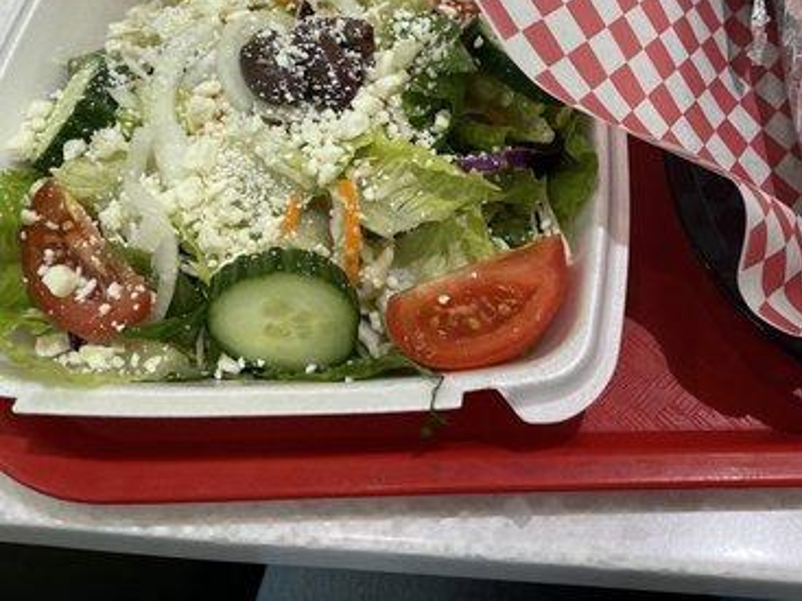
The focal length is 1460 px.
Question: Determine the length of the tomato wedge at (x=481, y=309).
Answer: 0.061 metres

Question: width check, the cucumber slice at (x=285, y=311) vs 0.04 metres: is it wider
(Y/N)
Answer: Y

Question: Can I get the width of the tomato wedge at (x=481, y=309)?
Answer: 0.034 metres

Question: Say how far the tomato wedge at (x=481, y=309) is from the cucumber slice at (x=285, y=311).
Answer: 0.065 metres

